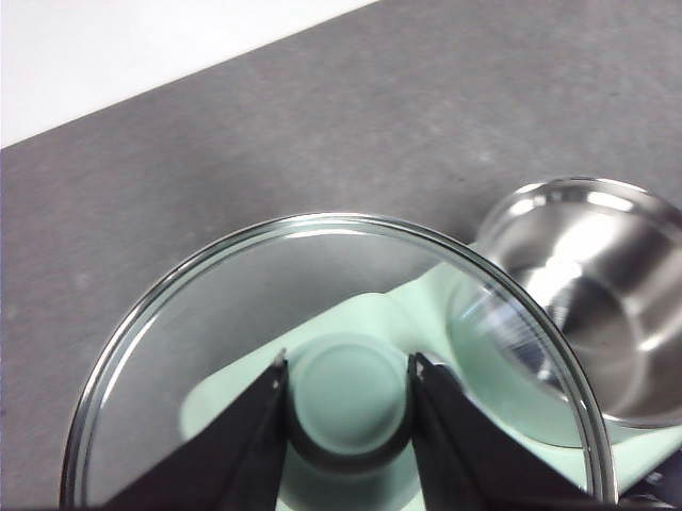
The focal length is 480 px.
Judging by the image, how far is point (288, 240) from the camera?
0.169 metres

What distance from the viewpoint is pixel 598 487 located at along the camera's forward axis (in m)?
0.134

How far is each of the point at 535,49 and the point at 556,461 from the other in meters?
0.524

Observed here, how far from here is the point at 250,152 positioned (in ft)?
1.677

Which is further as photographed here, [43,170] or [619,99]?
[619,99]

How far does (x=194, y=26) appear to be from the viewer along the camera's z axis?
0.520 m

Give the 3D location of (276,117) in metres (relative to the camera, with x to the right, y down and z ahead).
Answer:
(-0.080, -0.153, 0.535)

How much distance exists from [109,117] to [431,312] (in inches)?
17.62

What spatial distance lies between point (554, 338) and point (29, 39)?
1.656 feet

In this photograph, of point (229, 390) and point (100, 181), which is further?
point (100, 181)

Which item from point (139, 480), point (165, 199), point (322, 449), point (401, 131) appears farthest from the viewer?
point (401, 131)

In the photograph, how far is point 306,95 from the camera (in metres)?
0.552

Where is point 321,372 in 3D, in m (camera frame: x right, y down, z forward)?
(-0.006, 0.025, 0.105)

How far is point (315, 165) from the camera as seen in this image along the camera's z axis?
19.83 inches

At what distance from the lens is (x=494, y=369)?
229 mm

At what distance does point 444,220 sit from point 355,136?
139mm

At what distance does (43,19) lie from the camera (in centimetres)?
43.0

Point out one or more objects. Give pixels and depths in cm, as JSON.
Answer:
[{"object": "lid", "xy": [341, 352], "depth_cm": 10.8}, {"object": "small steamer", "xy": [597, 299], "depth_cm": 36.1}]
